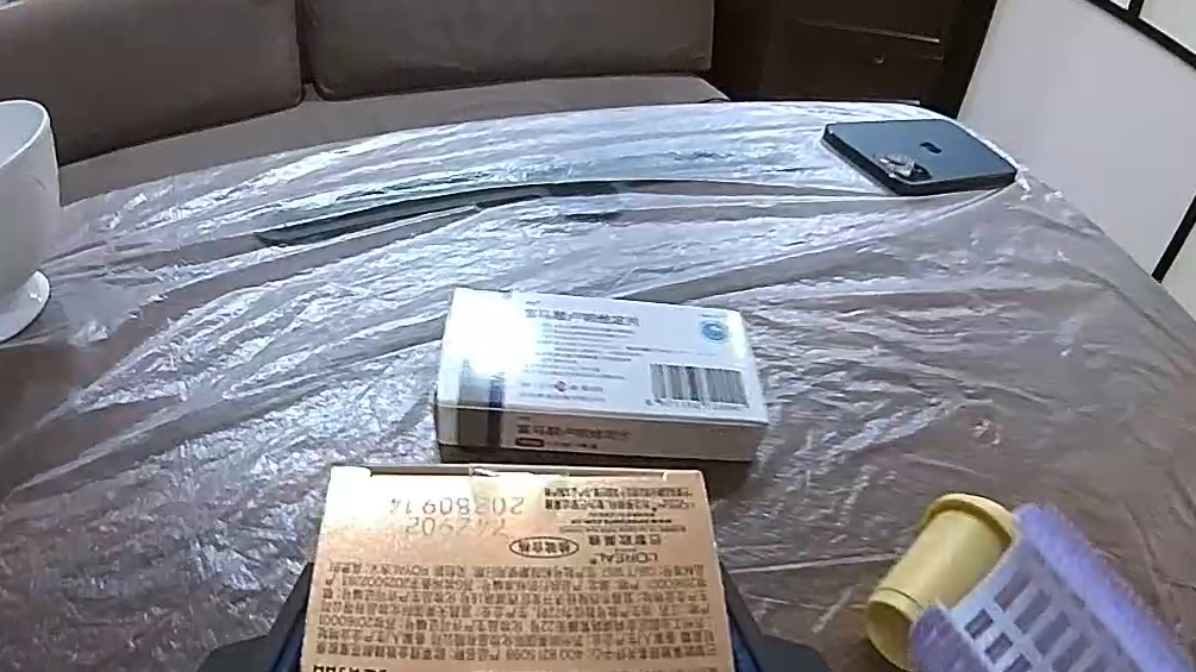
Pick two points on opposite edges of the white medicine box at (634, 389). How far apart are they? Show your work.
True span ≈ 10.2 cm
Endpoints: (438, 368), (765, 403)
Apparent span = sqrt((765 - 438)^2 + (403 - 368)^2) = 329 px
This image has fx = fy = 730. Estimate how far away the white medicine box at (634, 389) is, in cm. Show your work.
Depth = focal length * true span / apparent span = 730 * 10.2 / 329 = 22.6 cm
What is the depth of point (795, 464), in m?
0.226
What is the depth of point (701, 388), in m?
0.222
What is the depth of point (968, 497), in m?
0.177
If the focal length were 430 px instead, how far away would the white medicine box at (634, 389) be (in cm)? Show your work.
Depth = focal length * true span / apparent span = 430 * 10.2 / 329 = 13.3 cm
